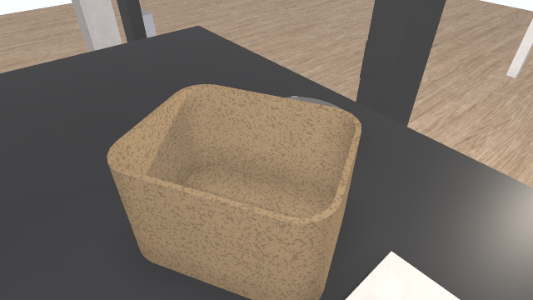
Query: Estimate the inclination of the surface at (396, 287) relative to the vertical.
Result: 90°
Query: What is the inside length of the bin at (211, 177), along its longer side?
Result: 18.1 cm
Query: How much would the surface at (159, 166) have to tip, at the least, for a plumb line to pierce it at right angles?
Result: 90°
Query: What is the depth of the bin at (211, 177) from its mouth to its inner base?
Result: 10.9 cm
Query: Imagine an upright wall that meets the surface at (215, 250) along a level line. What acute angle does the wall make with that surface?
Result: 0°
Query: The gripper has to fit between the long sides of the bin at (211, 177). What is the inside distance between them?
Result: 14.3 cm
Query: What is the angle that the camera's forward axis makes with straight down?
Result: 52°
